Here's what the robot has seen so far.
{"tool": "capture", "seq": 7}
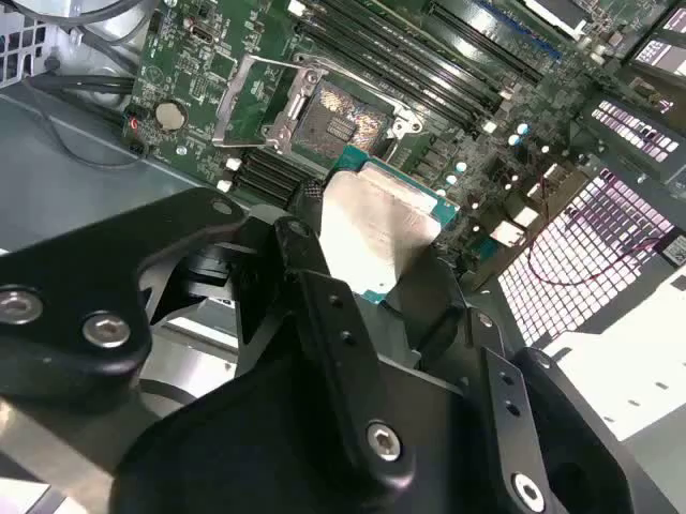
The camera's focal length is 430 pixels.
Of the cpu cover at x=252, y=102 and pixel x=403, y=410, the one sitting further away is the cpu cover at x=252, y=102.
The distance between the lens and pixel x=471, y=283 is fourteen inches.
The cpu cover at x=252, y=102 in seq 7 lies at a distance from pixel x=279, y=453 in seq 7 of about eleven inches.
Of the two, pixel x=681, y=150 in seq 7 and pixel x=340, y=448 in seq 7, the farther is pixel x=681, y=150 in seq 7.
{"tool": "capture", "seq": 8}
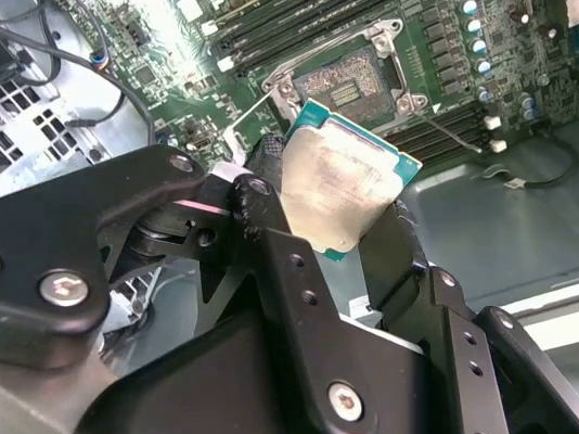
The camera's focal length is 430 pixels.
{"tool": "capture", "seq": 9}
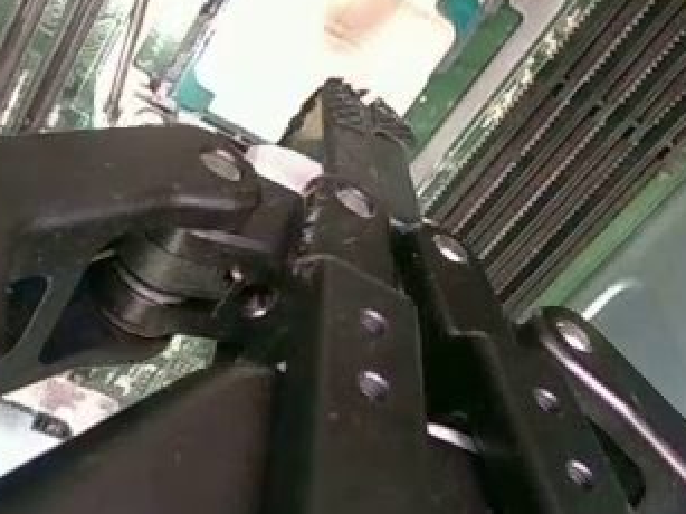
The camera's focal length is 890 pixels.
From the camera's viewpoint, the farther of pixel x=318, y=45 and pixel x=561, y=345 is pixel x=318, y=45.
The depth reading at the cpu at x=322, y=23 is seven inches.
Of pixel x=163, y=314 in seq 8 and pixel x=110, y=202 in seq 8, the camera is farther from pixel x=163, y=314 in seq 8.
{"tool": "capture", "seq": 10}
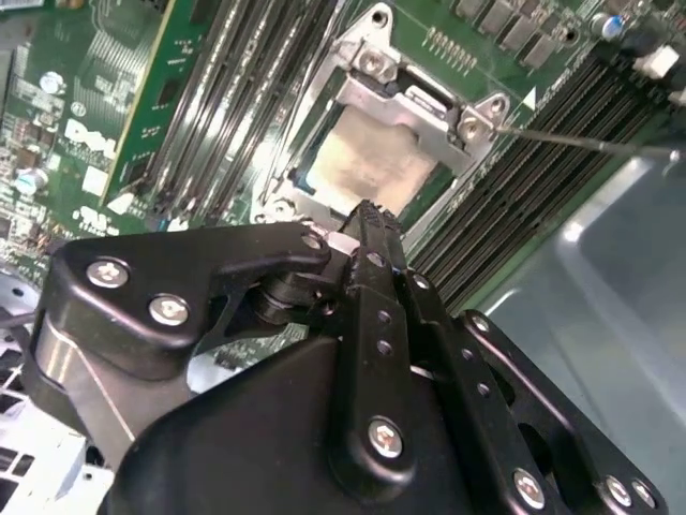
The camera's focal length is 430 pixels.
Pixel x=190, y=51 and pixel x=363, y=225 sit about three inches from each other.
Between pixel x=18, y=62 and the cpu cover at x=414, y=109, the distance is six inches.
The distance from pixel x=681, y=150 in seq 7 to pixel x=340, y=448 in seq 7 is nine inches.
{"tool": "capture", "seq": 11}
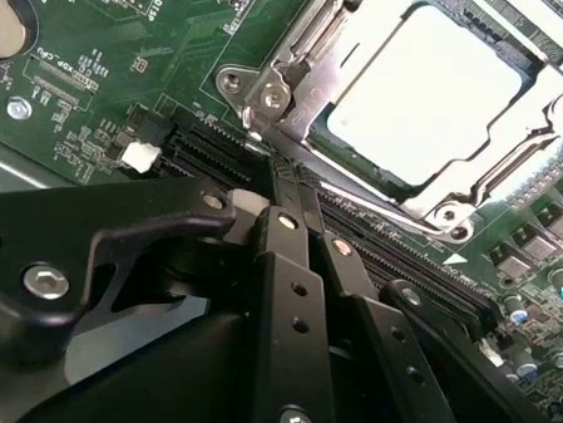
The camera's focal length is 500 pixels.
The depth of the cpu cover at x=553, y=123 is six inches.
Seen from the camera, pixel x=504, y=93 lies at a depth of six inches.
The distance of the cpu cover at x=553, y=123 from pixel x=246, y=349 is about five inches.
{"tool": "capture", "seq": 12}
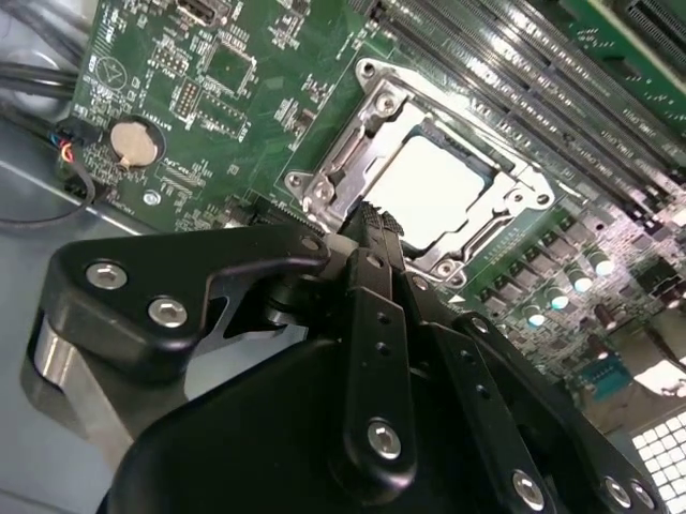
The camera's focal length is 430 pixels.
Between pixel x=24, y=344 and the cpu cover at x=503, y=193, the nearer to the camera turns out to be pixel x=24, y=344.
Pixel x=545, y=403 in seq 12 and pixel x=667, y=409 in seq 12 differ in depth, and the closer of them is pixel x=545, y=403 in seq 12.
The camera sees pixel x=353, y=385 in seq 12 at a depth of three inches.
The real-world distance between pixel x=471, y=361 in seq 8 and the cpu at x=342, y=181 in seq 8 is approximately three inches.
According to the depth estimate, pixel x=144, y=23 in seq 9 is seven inches from the camera.
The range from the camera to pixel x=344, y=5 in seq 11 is five inches.
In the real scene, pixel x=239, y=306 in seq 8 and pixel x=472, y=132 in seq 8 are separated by eleven inches, point to point.
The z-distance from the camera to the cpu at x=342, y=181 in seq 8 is six inches.
